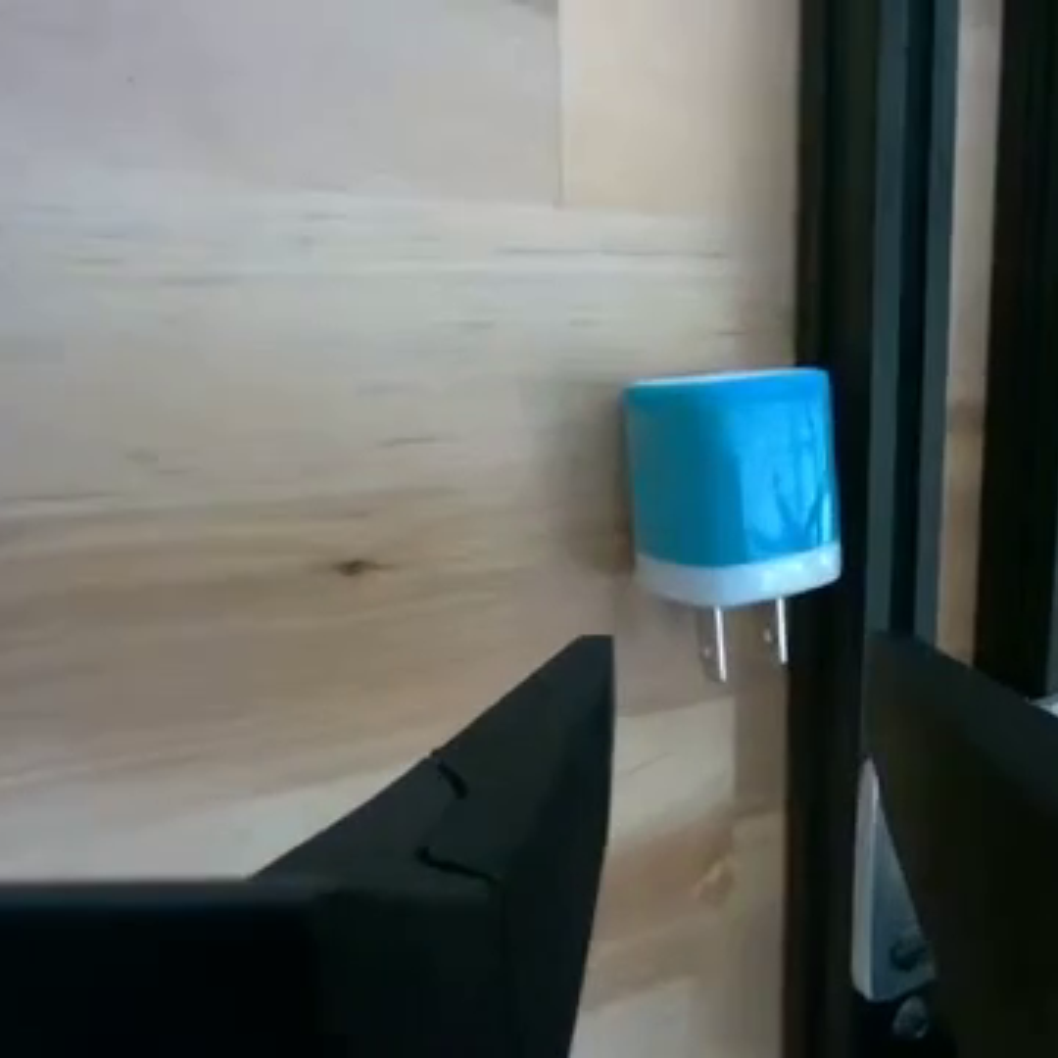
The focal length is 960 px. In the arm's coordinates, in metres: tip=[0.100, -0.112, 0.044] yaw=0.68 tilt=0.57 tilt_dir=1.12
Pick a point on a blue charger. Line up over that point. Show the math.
Blue charger: at (736, 483)
Where the gripper would land: (535, 588)
Offset right in the image ≈ 0.022 m
Offset up in the image ≈ 0.019 m
Image right, in the arm's axes = (cos(yaw), sin(yaw)) = (cos(0.68), sin(0.68)) = (0.778, 0.629)
Image up, in the arm's axes = (-sin(yaw), cos(yaw)) = (-0.629, 0.778)
Move = offset right × image right + offset up × image up = 0.022 × (0.778, 0.629) + 0.019 × (-0.629, 0.778) = (0.005, 0.029) m
Target = tip + move = (0.100, -0.112) + (0.005, 0.029) = (0.105, -0.083) m
Distance to move = √(0.005² + 0.029²) = 0.029 m
Lined up already (within 0.02 m)? 0.029 ≥ 0.02, so no
